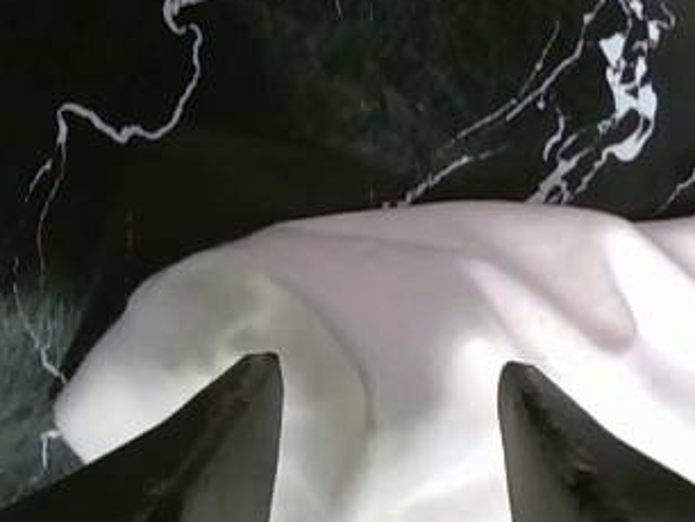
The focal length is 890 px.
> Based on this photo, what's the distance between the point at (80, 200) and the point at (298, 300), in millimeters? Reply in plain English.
Around 40 millimeters, point to point.
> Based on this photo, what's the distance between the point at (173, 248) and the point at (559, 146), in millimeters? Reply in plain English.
Around 83 millimeters, point to point.
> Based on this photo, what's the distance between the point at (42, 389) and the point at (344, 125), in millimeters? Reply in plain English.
Around 71 millimeters, point to point.
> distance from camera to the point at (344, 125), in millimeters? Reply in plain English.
The depth is 160 millimeters.
